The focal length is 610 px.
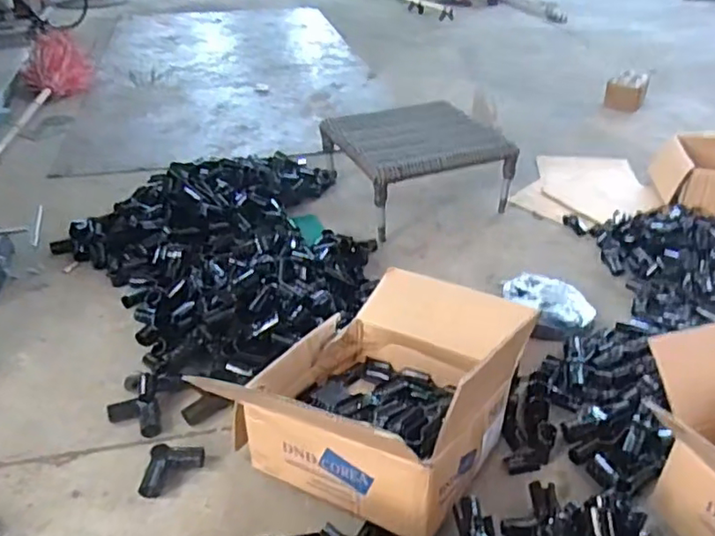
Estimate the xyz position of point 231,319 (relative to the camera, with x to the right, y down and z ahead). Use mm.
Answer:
(-233, 96, 1153)

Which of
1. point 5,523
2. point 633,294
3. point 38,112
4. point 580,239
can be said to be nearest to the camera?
point 5,523

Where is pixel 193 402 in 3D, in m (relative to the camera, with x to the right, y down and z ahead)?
(-0.289, 0.238, 1.103)

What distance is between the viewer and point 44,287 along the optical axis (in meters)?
1.505

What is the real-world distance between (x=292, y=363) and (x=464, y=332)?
333mm

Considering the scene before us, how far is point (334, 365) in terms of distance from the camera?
43.68 inches

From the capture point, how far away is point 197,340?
115.2 cm

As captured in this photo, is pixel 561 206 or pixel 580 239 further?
pixel 561 206

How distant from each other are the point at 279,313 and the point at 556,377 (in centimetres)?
53.3

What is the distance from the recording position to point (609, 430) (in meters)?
0.992

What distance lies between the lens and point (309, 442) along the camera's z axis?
2.820 ft

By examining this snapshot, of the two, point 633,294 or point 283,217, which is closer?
point 633,294

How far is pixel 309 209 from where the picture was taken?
182.7cm

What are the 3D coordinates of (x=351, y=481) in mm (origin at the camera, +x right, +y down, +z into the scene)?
(-8, 298, 853)

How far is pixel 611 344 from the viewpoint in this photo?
120.8 centimetres

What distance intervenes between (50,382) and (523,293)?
952 millimetres

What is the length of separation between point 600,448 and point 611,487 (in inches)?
3.04

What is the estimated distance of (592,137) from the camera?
7.064 ft

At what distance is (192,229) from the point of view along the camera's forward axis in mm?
1541

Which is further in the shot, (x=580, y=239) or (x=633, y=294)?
(x=580, y=239)

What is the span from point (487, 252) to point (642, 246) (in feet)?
1.279

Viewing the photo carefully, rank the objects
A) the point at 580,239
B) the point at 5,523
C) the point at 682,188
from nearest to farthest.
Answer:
the point at 5,523 → the point at 580,239 → the point at 682,188

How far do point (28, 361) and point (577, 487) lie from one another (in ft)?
3.415
